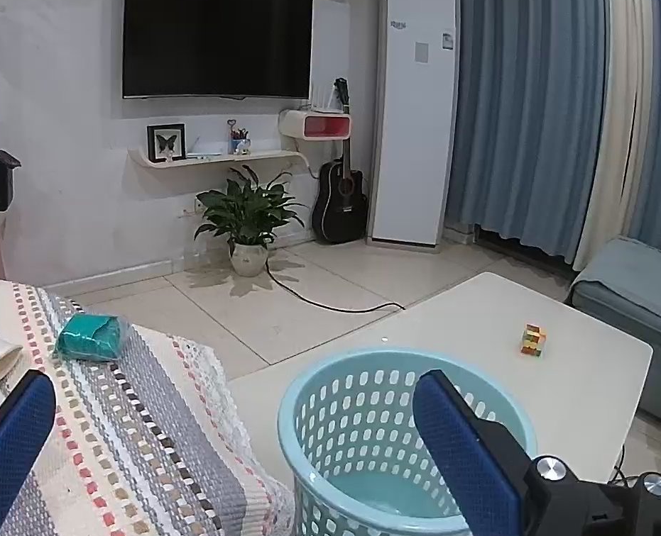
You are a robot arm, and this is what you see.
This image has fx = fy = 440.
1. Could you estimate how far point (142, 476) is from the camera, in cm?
Looks like 21.3 cm.
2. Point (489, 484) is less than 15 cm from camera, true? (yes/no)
Yes.
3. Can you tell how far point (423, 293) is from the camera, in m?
Looks like 2.188 m.
